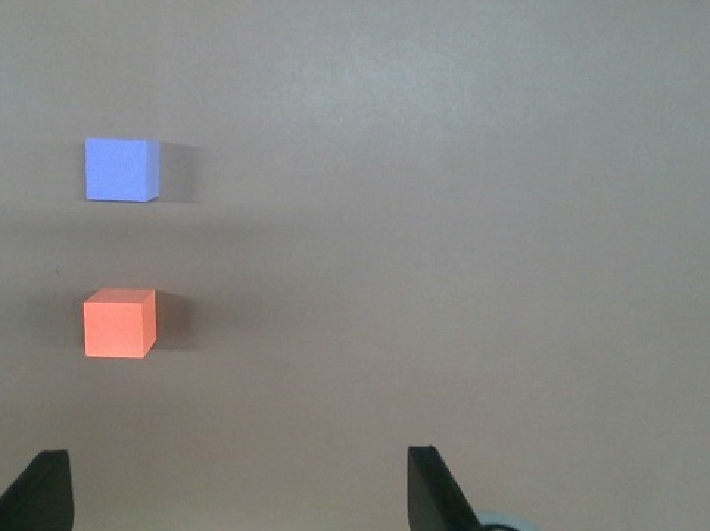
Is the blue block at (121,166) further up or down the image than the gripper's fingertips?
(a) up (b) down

a

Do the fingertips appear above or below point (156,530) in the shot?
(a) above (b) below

a

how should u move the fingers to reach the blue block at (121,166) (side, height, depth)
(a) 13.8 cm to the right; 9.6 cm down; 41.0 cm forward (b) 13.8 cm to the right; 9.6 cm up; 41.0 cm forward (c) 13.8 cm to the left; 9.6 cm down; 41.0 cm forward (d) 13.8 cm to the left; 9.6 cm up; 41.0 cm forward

d

